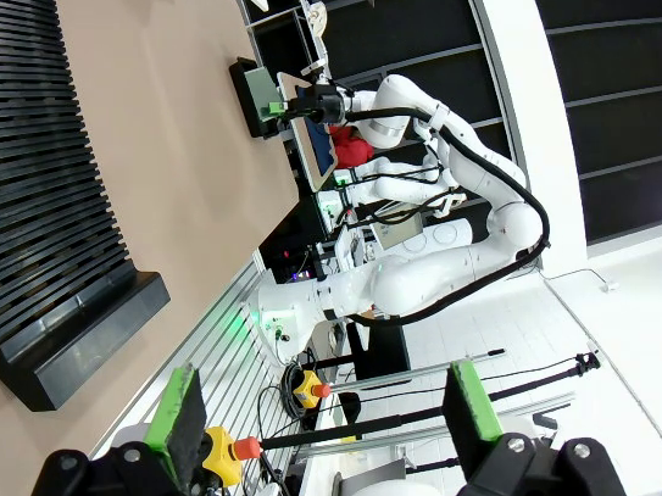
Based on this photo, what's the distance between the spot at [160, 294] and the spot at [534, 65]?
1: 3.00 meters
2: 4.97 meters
2
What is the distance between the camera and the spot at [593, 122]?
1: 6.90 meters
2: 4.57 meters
2
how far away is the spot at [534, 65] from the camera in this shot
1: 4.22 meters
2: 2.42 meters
1
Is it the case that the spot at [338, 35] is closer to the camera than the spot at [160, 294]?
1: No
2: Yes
1
